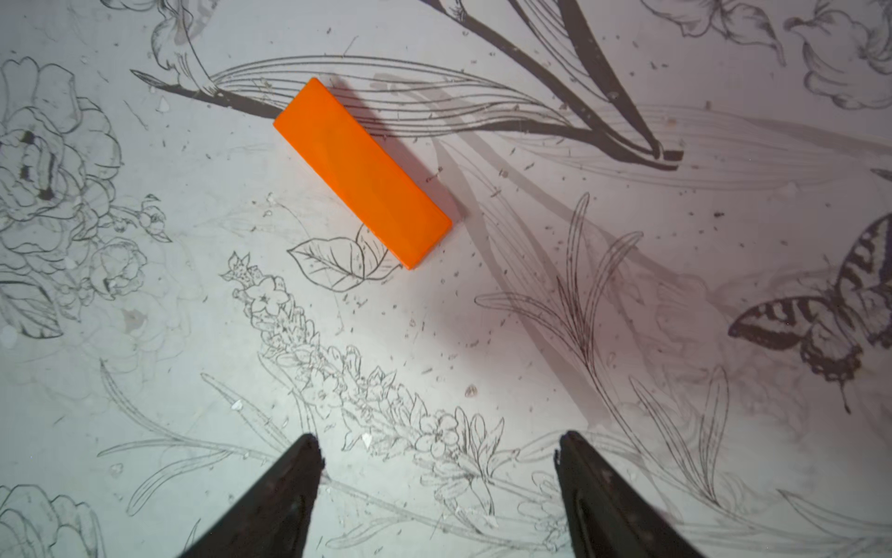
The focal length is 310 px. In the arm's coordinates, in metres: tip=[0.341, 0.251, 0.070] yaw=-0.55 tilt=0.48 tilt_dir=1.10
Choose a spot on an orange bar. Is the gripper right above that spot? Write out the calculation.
Orange bar: at (367, 179)
Where the gripper would land: (446, 384)
Gap right in the image ≈ -0.036 m
Gap up in the image ≈ 0.091 m
Image right, in the arm's axes = (cos(yaw), sin(yaw)) = (cos(-0.55), sin(-0.55)) = (0.853, -0.523)
Image up, in the arm's axes = (-sin(yaw), cos(yaw)) = (0.523, 0.853)
Move = gap right · image right + gap up · image up = -0.036 · (0.853, -0.523) + 0.091 · (0.523, 0.853) = (0.017, 0.096) m
New position = tip + move = (0.341, 0.251) + (0.017, 0.096) = (0.358, 0.347) m
Length of the move = √(0.017² + 0.096²) = 0.097 m
Lined up (within 0.02 m)? 0.097 ≥ 0.02, so no
